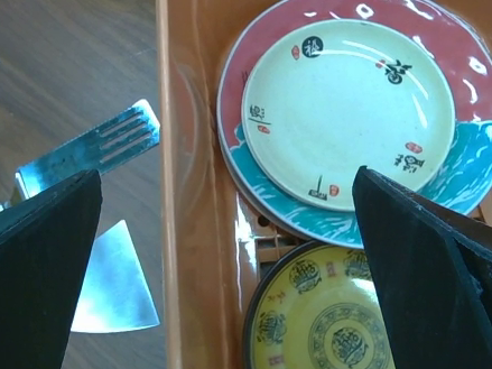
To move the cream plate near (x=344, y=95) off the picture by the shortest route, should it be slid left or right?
right

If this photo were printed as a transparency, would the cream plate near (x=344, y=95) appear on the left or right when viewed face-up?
right

